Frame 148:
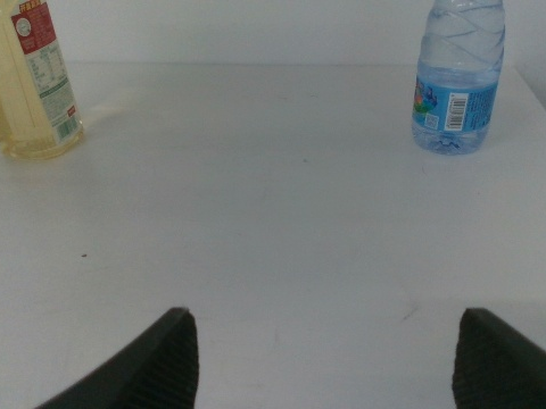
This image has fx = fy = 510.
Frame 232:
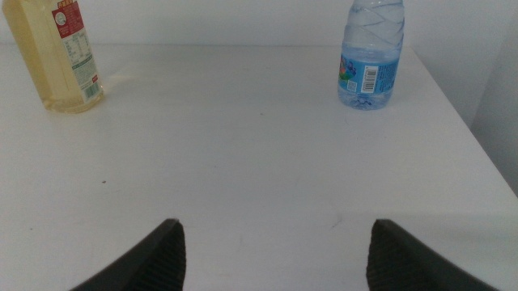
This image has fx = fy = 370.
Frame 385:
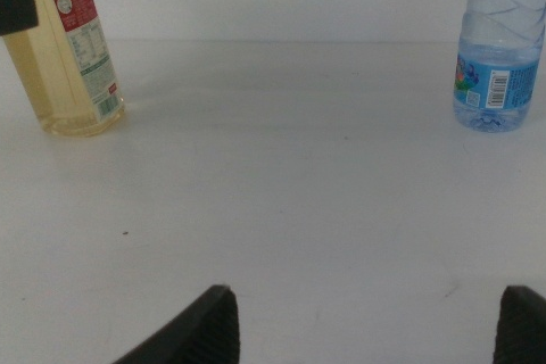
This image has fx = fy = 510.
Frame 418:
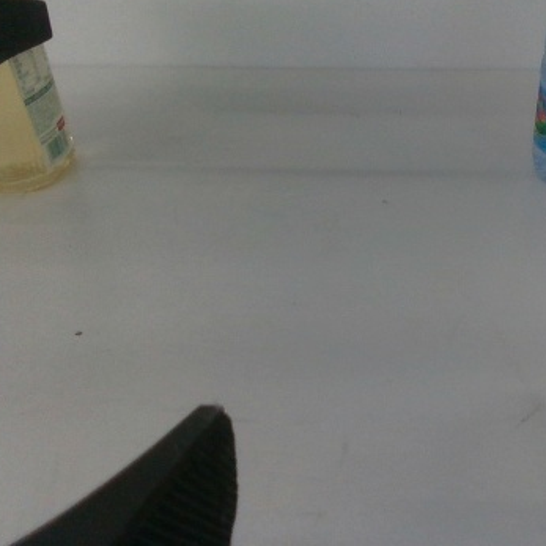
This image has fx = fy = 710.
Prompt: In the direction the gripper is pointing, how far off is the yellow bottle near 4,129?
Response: 320 mm.

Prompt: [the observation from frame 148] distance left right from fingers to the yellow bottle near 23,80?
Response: 225 mm left.

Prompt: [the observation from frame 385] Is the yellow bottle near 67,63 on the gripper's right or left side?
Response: Left.

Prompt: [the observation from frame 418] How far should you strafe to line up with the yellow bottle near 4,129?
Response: 228 mm left.

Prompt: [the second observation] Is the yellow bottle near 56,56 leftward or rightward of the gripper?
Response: Left.

